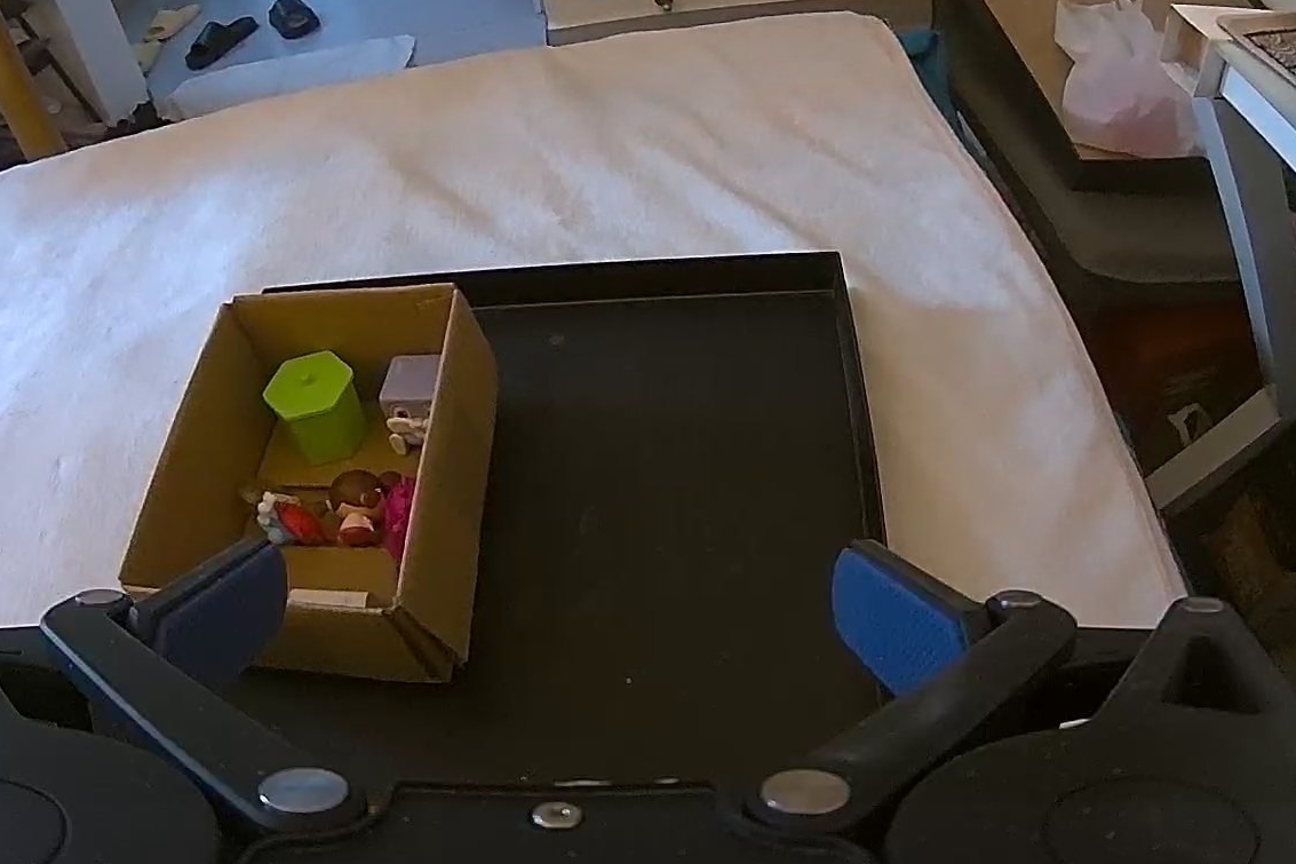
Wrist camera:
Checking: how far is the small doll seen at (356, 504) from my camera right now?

47.4 cm

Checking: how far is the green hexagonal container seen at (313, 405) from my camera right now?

49.1 cm

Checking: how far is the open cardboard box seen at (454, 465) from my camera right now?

43.5 cm

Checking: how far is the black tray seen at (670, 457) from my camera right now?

49.8 cm

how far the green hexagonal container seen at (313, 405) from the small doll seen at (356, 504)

6.5 cm

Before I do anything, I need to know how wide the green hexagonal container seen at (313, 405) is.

5.0 cm

